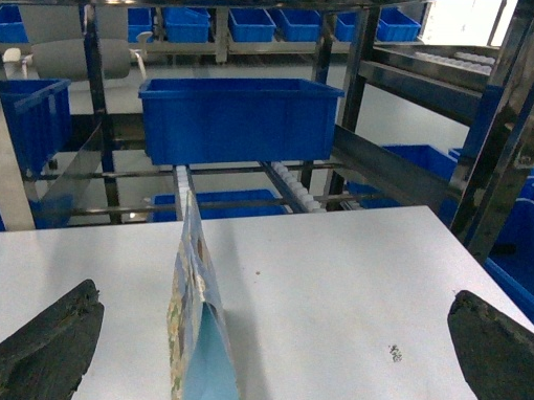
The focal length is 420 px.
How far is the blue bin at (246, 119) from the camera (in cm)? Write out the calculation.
True span ~ 44.1 cm
Edges: (144, 122), (334, 117)
Apparent span = sqrt((334 - 144)**2 + (122 - 117)**2) = 190 px
Depth = focal length * true span / apparent span = 420 * 44.1 / 190 = 97.5 cm
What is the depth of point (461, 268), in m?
0.520
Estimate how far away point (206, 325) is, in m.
0.273
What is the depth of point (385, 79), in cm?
105.1
